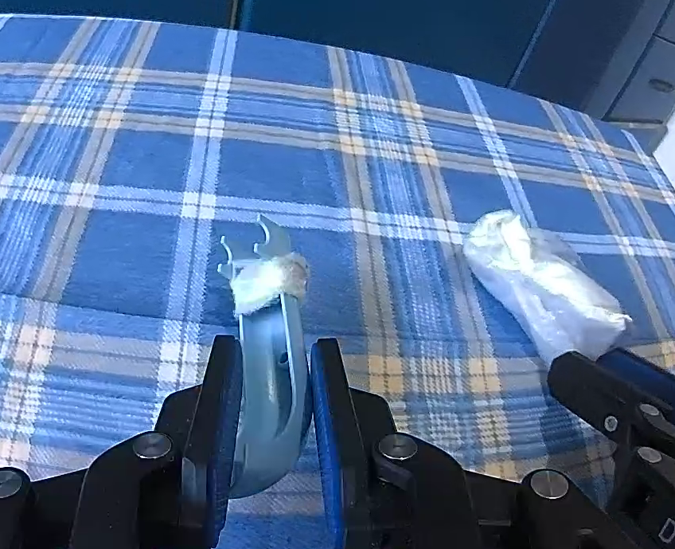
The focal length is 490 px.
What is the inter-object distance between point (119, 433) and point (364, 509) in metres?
0.09

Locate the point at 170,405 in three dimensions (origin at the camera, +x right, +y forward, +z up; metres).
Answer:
(-0.033, 0.093, -0.027)

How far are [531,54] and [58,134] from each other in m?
0.71

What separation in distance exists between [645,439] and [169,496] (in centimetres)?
11.6

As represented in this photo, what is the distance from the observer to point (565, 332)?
0.528 feet

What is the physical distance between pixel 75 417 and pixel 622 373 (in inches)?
7.12

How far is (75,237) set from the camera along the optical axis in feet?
0.51

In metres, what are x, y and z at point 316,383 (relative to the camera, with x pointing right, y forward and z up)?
(-0.004, 0.107, -0.024)

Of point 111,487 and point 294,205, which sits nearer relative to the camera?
point 111,487

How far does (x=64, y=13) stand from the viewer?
1.190 feet

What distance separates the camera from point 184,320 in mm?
151

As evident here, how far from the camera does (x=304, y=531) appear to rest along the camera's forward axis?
124mm

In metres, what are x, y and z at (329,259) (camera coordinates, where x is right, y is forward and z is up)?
(-0.003, 0.180, 0.005)

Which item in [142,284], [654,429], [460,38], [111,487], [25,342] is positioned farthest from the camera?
[460,38]

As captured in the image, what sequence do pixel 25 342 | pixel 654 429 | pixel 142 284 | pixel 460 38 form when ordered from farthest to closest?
1. pixel 460 38
2. pixel 142 284
3. pixel 25 342
4. pixel 654 429

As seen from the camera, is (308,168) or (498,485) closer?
(498,485)

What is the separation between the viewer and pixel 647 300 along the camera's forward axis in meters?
0.21

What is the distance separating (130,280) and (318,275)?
66 mm

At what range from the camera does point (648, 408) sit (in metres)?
0.12

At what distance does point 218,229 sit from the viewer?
0.18m

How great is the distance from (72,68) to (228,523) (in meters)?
0.22

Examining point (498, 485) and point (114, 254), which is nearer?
point (498, 485)

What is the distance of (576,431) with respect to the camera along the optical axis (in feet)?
0.53
